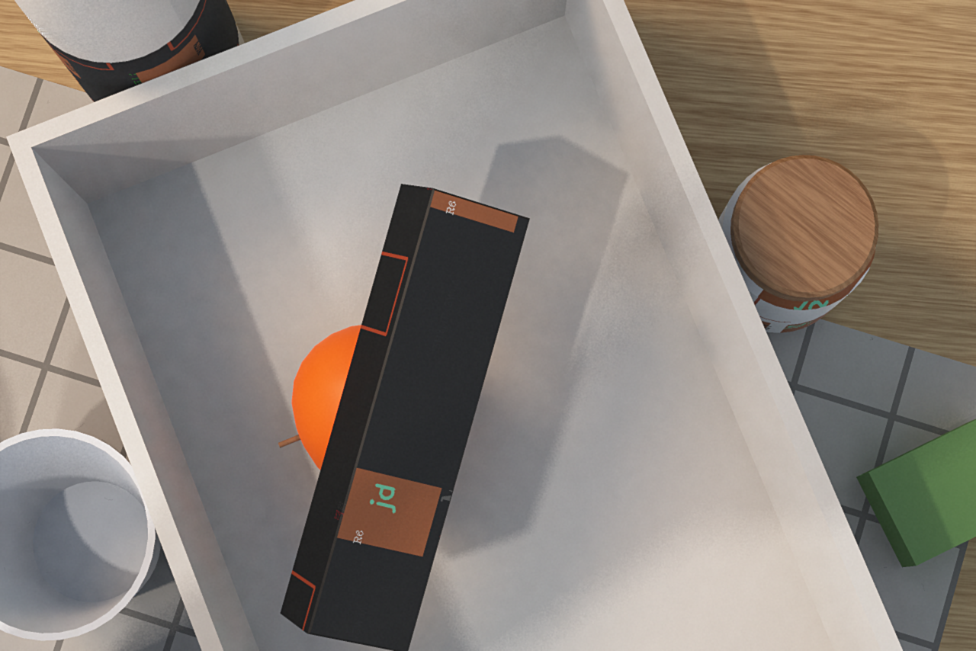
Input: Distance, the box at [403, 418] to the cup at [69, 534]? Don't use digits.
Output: One hundred ninety-seven millimetres.
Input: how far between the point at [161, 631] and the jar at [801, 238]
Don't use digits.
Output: Three hundred forty-two millimetres.
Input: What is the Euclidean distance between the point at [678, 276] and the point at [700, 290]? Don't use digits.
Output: Forty-seven millimetres.
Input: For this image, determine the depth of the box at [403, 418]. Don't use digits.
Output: Eight hundred twenty-six millimetres.
